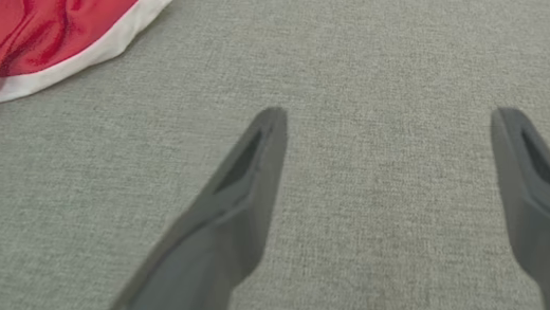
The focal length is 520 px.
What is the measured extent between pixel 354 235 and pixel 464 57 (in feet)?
0.387

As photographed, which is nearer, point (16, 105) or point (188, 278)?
point (188, 278)

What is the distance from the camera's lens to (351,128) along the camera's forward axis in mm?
220

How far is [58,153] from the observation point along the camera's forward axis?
0.220 m

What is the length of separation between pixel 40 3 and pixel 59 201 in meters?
0.094

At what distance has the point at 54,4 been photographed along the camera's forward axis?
0.239 meters

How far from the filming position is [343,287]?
7.07 inches

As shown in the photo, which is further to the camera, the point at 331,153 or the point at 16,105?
the point at 16,105

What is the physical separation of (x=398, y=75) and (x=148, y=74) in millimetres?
114

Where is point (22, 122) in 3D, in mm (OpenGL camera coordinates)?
(-100, 14, -231)

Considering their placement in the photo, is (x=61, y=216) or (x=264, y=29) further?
(x=264, y=29)

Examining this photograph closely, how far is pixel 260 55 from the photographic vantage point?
0.253 meters

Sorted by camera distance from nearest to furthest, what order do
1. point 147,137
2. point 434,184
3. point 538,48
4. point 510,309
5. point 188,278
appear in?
point 188,278 < point 510,309 < point 434,184 < point 147,137 < point 538,48

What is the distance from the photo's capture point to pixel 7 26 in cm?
23.8

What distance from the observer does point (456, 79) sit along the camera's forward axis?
237mm

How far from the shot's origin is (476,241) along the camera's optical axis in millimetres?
185

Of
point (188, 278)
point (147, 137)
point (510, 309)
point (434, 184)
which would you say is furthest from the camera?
point (147, 137)

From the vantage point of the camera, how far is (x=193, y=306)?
0.074 metres

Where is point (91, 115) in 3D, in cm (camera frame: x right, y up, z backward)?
(-7.4, 1.7, -23.1)

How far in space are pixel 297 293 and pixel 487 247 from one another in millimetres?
69

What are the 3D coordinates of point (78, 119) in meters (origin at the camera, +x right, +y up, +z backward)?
(-0.079, 0.016, -0.231)

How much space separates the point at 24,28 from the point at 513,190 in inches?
8.66

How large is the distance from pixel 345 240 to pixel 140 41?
144 mm
